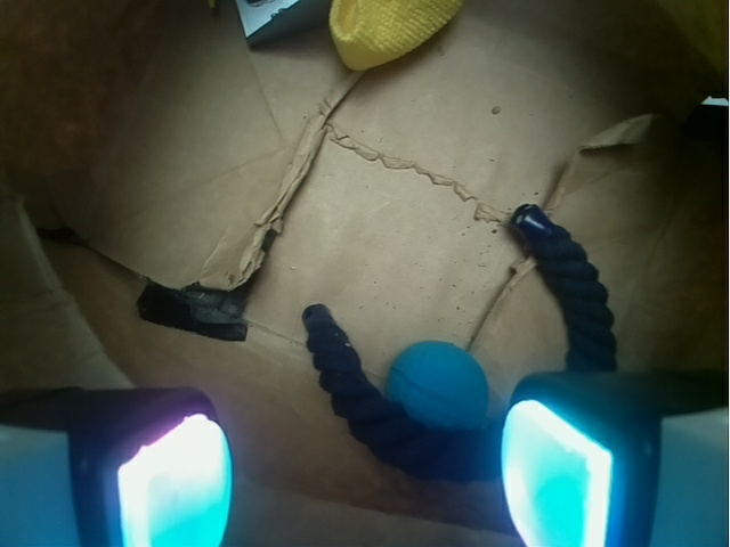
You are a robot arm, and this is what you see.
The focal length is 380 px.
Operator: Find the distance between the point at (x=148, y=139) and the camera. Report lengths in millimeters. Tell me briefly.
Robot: The distance between the lens and the point at (x=148, y=139) is 166mm.
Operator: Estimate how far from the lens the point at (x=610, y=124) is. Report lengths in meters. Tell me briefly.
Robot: Seen from the camera, the point at (x=610, y=124) lies at a depth of 0.163m.
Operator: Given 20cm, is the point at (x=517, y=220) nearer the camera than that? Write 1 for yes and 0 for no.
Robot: 1
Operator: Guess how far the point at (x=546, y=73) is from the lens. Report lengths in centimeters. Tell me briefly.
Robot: Seen from the camera, the point at (x=546, y=73) lies at a depth of 16.7cm.
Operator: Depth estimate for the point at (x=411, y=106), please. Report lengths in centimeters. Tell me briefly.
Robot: The point at (x=411, y=106) is at a depth of 17.2cm.
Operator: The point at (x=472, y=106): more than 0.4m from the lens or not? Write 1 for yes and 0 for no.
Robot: 0
